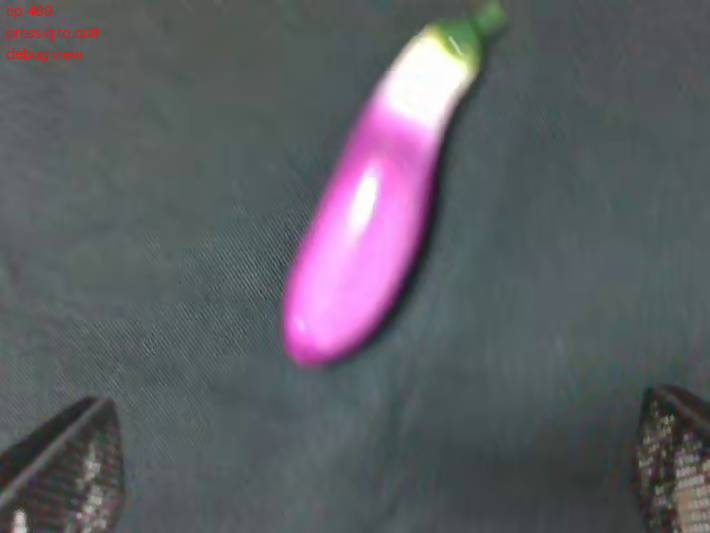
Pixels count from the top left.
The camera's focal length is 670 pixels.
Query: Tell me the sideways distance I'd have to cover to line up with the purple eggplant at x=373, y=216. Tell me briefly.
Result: Best guess: 1.1 centimetres to the right.
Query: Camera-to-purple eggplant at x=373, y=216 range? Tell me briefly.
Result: Maybe 32.2 centimetres.
